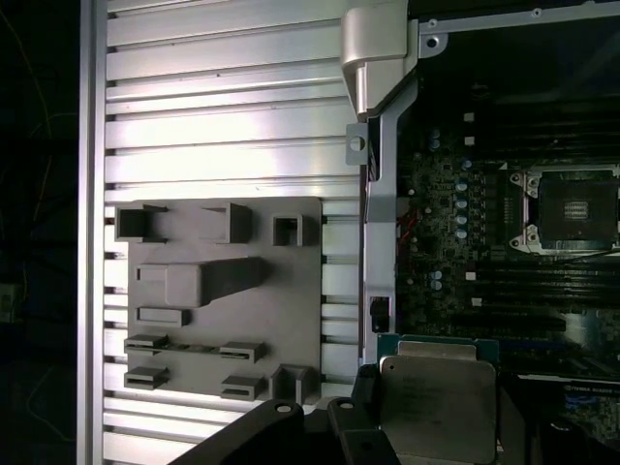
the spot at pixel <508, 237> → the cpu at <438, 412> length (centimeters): 22.0
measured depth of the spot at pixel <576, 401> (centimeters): 30.6
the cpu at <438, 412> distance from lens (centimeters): 15.2
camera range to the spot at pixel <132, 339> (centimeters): 39.8
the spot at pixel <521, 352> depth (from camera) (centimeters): 30.6
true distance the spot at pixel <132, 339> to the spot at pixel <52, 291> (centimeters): 121.6
